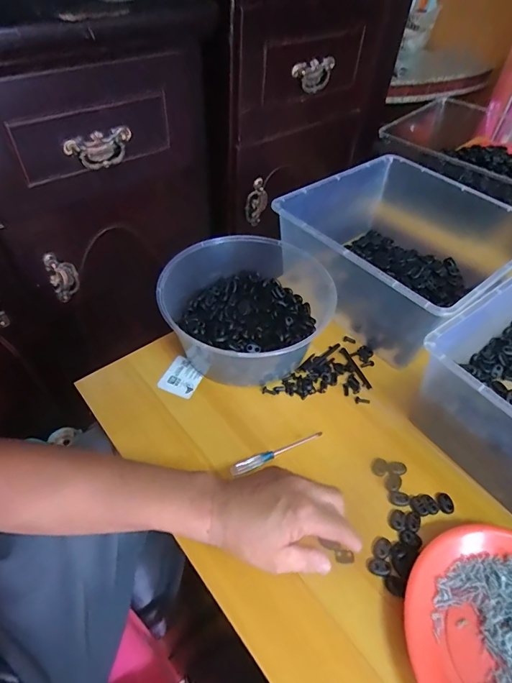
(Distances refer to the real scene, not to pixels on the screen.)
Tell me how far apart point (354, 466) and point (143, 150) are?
1.638 ft

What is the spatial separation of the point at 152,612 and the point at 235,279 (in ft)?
1.751

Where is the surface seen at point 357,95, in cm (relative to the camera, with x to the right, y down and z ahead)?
(18.2, -44.2, 72.5)

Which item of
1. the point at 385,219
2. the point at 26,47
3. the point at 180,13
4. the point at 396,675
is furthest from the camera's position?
the point at 385,219

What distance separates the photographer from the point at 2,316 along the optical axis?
592mm

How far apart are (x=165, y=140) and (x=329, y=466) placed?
19.31 inches

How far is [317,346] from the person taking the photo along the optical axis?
0.584m

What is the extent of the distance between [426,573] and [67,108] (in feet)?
2.079

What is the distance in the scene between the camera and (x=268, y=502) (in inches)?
13.96

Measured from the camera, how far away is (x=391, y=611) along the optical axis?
1.252ft

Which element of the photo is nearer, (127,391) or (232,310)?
(127,391)

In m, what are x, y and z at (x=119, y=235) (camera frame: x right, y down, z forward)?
(-0.217, -0.169, 0.642)

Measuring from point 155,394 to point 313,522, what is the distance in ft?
0.880

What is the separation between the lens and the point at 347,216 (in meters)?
0.743

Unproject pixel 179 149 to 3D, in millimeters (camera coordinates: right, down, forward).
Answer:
(-112, -282, 590)

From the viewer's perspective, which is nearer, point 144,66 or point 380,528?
point 380,528

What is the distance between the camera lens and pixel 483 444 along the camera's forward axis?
0.429 metres

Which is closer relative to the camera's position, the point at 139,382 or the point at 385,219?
the point at 139,382

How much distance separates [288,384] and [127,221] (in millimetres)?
359

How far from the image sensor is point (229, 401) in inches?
20.77

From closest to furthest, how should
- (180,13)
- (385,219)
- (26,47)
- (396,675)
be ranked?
(396,675), (26,47), (180,13), (385,219)

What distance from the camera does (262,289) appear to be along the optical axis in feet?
2.030

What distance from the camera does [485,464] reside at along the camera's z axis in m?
0.433
